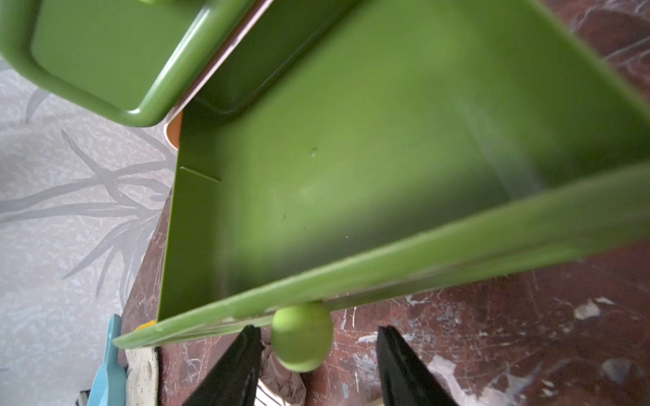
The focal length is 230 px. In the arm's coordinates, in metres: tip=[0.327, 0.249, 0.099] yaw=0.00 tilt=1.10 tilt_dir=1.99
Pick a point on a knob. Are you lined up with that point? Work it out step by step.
Knob: at (302, 337)
Where the gripper would land, going straight down: (319, 334)
Offset right in the picture ≈ 0.006 m (measured in the arm's xy plane; from this camera angle, the point appears left of the landing spot)
Offset up in the picture ≈ -0.001 m
Picture right, in the arm's axes = (cos(yaw), sin(yaw)) = (cos(0.00), sin(0.00)) = (1.000, 0.000)
Picture up, in the arm's axes = (-sin(yaw), cos(yaw)) = (0.000, 1.000)
Move = offset right × picture right + offset up × picture up = 0.006 × (1.000, 0.000) + (-0.001) × (0.000, 1.000) = (0.006, -0.001) m
New position = tip + move = (0.327, 0.249) + (0.006, -0.001) = (0.333, 0.248) m
Distance to move = √(0.006² + (-0.001)²) = 0.006 m
Lined up (within 0.02 m)? 0.006 < 0.02, so yes
